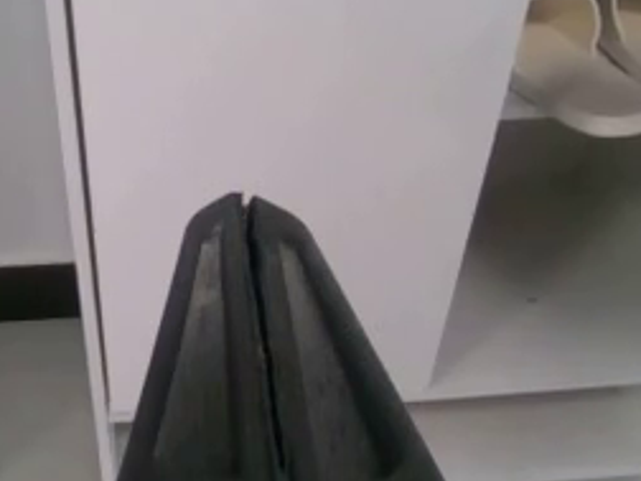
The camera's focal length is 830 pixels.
Query: From this vantage point, how far off is pixel (39, 3)?
Result: Somewhere near 65.2 cm.
Query: From this vantage point, how far off is pixel (189, 166)?
Result: Somewhere near 47.1 cm.
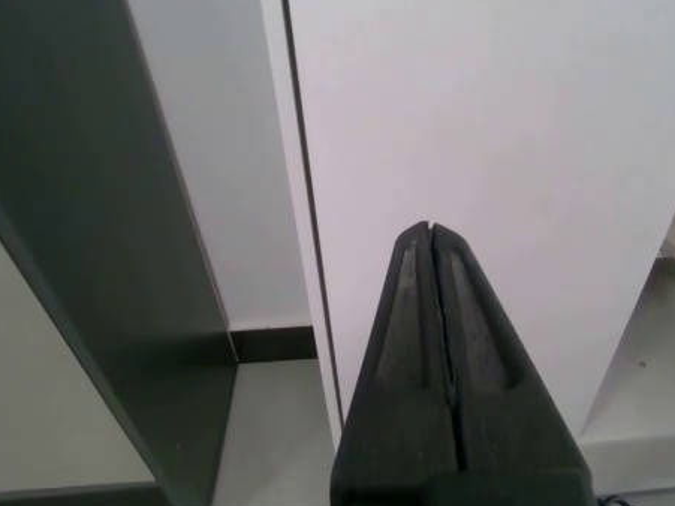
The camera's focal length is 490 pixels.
Query: From this vantage point, how far off is pixel (166, 457)?
Result: Somewhere near 50.4 cm.
Query: From this vantage point, how far off is pixel (208, 184)?
Result: Somewhere near 59.3 cm.
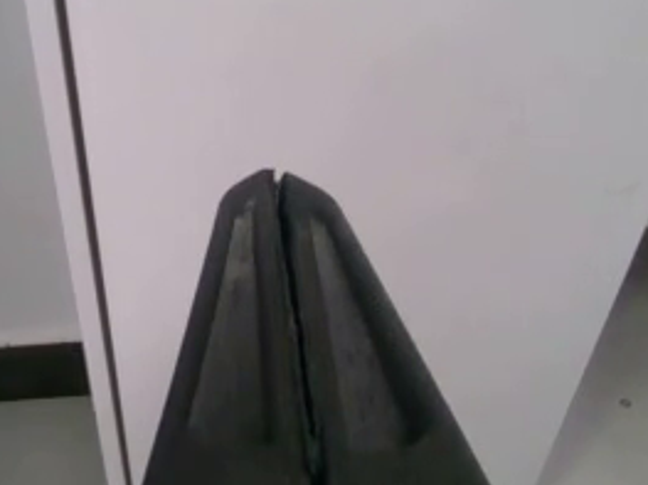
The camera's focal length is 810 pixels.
Query: From this vantage point, how far off is pixel (585, 392)?
Result: Somewhere near 62.4 cm.
Query: From this vantage point, how far off is pixel (434, 121)?
Result: Somewhere near 31.2 cm.
